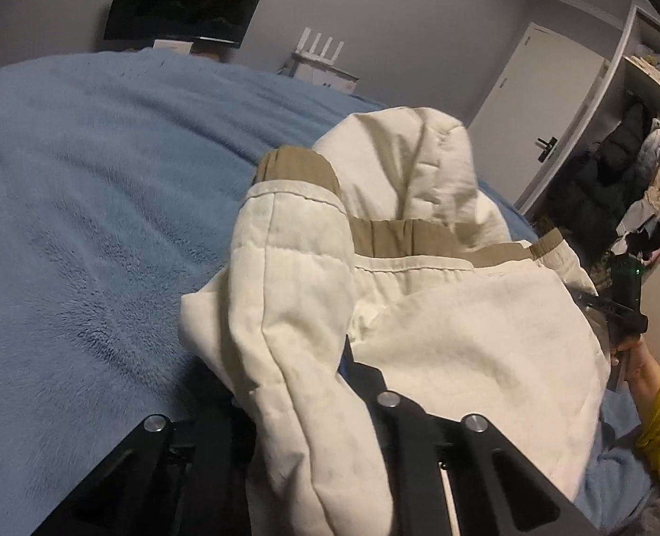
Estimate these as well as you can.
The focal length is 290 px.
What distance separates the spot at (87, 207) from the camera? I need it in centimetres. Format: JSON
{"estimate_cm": 15.8}
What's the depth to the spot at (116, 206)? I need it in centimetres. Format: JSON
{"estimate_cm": 17.4}
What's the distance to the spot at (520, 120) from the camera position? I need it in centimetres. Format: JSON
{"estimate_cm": 173.9}
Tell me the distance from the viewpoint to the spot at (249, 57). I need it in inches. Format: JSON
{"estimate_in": 46.6}
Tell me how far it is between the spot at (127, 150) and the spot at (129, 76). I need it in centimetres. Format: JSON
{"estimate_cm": 27.3}
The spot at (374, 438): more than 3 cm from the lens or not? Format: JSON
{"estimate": true}
